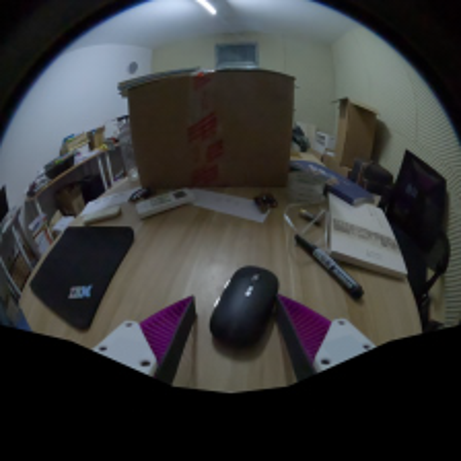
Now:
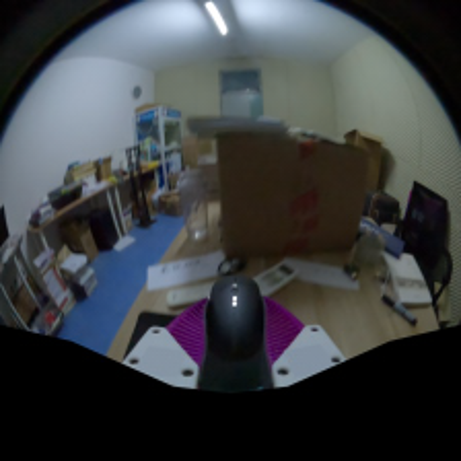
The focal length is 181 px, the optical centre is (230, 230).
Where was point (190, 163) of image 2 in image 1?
hidden
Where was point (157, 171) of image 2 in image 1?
hidden
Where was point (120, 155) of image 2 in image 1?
[113, 125]
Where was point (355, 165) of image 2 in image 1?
[265, 88]
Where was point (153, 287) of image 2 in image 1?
[84, 213]
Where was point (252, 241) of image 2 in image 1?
[159, 171]
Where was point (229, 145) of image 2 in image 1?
[135, 93]
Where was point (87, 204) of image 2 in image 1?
[80, 171]
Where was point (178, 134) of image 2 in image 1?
hidden
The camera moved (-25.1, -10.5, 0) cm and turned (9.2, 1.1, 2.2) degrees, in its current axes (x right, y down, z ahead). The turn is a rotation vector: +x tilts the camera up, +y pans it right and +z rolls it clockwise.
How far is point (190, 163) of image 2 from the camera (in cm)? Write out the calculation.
Match in image 1: hidden, so can't triangulate
Estimated depth: about 283.4 cm
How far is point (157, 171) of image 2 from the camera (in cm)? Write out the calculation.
Match in image 1: hidden, so can't triangulate
Estimated depth: about 275.8 cm
